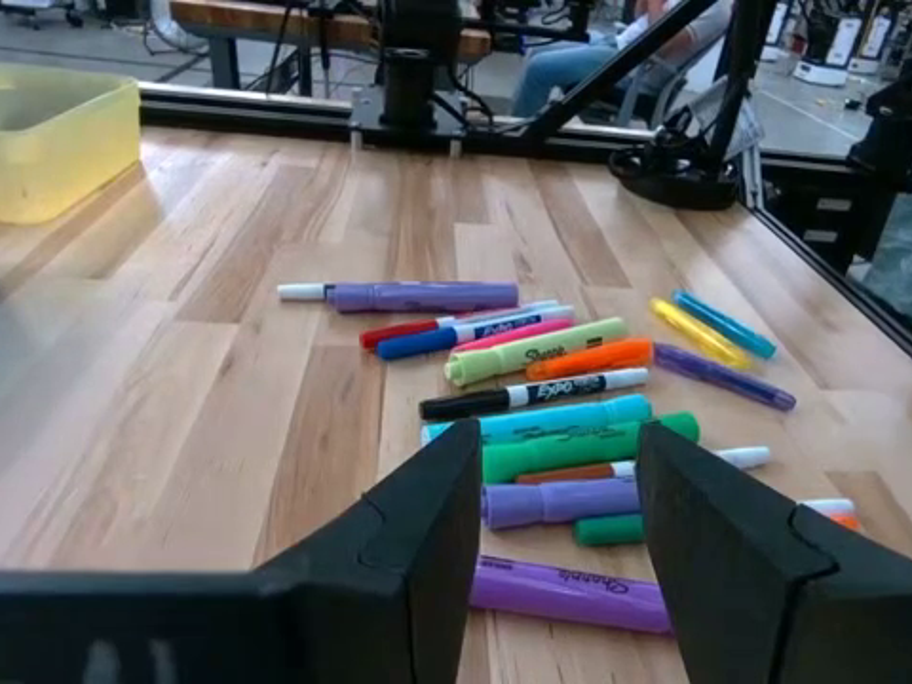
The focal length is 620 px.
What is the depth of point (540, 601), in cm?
22.9
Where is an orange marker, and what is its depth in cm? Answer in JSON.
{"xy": [627, 352], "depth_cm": 38.1}
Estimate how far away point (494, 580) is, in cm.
22.9
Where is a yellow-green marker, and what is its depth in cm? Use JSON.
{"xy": [479, 363], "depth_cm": 34.9}
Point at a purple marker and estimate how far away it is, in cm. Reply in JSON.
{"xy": [352, 297], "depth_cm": 39.5}
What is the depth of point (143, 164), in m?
0.572
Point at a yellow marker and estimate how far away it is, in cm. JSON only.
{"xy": [711, 342], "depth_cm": 40.6}
